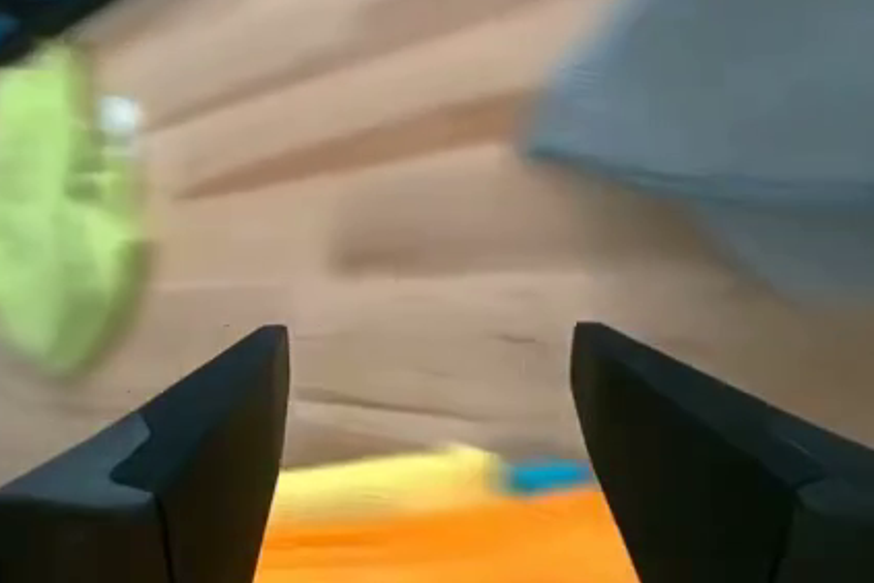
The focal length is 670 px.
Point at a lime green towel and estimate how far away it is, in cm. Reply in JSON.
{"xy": [42, 236], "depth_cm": 39.0}
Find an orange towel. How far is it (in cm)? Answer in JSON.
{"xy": [377, 565], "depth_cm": 17.9}
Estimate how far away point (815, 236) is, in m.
0.160
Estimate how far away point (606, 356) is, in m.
0.091
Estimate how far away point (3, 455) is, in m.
0.429
